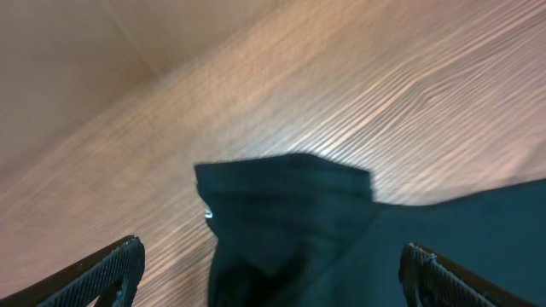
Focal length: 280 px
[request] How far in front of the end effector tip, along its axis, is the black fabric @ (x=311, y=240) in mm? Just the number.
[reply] 99
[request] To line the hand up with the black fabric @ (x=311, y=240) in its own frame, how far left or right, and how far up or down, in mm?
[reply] right 31 and down 88
